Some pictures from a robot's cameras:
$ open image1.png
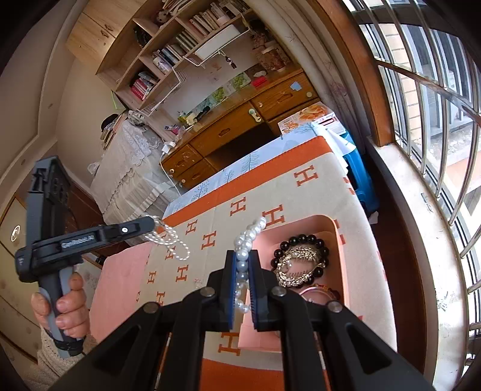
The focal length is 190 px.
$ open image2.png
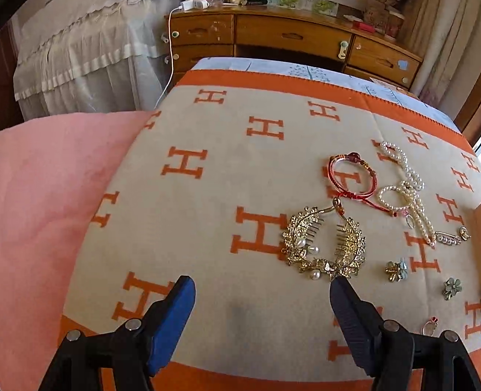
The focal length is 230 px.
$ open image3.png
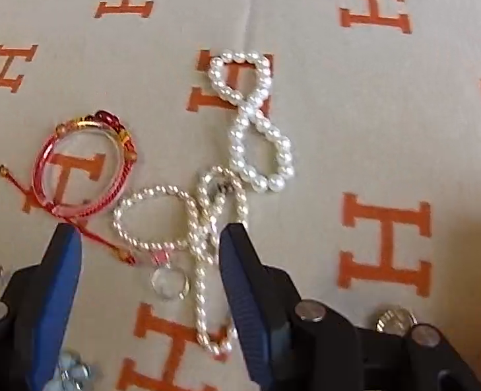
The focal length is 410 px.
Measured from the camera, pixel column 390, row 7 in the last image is 23cm away.
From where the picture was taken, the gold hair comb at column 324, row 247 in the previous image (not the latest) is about 18cm away.
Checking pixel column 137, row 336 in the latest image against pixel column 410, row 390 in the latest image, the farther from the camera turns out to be pixel column 137, row 336 in the latest image.
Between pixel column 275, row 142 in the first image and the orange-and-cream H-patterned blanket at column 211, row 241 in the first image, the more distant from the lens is pixel column 275, row 142 in the first image.
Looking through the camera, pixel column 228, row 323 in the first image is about 6cm away.
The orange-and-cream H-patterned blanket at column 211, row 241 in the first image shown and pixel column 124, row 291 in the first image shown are 93cm apart.
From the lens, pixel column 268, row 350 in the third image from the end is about 17cm away.
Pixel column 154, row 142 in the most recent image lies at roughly 21cm from the camera.
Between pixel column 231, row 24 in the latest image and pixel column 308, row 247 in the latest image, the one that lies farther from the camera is pixel column 231, row 24 in the latest image.
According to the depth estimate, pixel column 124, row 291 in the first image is 90cm from the camera.
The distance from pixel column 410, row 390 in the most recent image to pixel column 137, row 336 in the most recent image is 14cm.
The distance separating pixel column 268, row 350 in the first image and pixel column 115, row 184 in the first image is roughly 196cm.
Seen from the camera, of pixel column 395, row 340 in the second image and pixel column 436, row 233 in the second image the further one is pixel column 436, row 233 in the second image.
